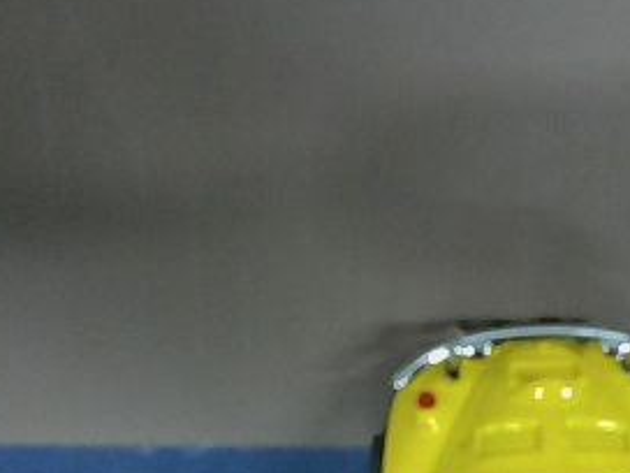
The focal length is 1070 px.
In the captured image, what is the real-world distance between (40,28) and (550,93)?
0.07m

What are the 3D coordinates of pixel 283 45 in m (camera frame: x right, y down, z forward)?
(-0.004, -0.026, 0.152)

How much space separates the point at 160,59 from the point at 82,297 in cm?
3.8

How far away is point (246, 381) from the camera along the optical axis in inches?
6.60

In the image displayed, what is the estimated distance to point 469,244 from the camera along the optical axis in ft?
0.52

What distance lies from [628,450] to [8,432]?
0.314 ft

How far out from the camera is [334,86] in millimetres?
153

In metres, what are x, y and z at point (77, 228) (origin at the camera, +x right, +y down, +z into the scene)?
(-0.034, -0.001, 0.163)

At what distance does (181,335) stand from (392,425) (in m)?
0.04

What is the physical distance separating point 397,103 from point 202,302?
4.2 cm

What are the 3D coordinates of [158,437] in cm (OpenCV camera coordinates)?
(-2.4, 3.1, 17.1)

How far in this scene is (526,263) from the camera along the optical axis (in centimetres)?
15.8

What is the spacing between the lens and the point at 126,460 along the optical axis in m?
0.17

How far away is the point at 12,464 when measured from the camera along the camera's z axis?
0.573 ft

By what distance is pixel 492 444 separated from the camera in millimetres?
137

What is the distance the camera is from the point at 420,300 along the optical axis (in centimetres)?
16.2

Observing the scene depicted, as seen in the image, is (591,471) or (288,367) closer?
(591,471)

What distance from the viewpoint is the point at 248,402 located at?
6.64 inches

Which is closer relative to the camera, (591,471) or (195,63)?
(591,471)

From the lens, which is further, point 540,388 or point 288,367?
point 288,367

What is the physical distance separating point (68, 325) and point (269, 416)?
0.03 m
